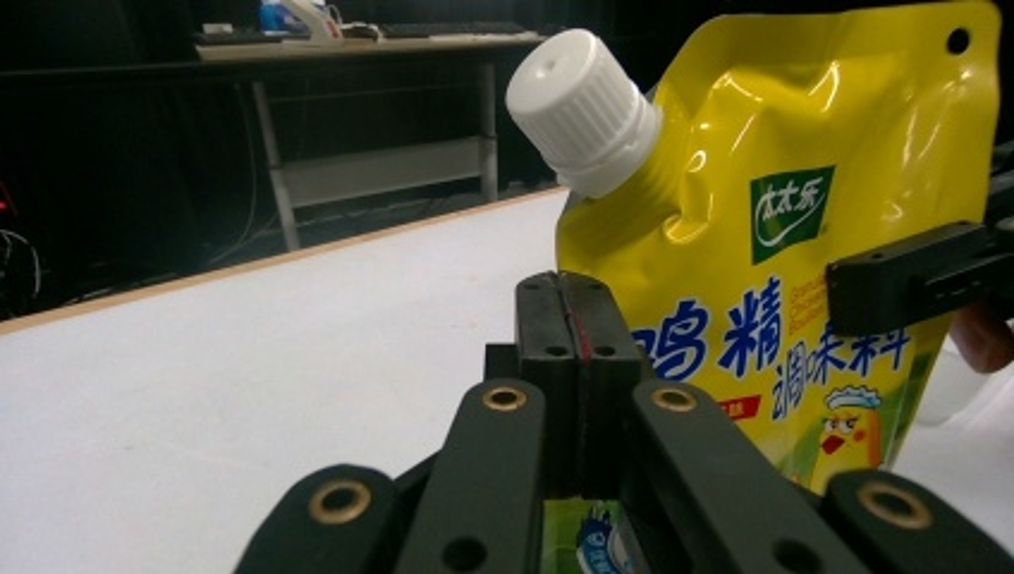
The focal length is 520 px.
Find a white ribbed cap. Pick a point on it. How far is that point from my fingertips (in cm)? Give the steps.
Where the fingertips would meet: at (551, 321), depth: about 11.4 cm
White ribbed cap: at (582, 113), depth: about 9.5 cm
Forward = object depth - fingertip depth = 9.5 - 11.4 = -1.9 cm
Right of the fingertips: about 0.4 cm
Down from the fingertips: about -3.9 cm
Straight-line distance = sqrt(forward^2 + right^2 + down^2) = sqrt((-1.9)^2 + 0.4^2 + (-3.9)^2) = 4.4 cm
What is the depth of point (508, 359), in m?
0.092
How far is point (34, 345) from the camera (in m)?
0.368
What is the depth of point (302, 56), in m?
1.065
